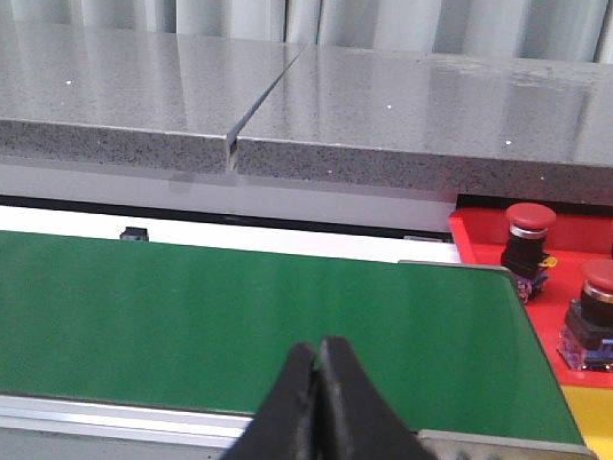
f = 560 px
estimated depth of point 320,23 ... 1113 mm
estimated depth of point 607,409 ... 338 mm
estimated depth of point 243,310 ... 327 mm
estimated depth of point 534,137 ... 575 mm
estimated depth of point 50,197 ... 599 mm
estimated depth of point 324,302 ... 338 mm
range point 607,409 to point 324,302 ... 181 mm
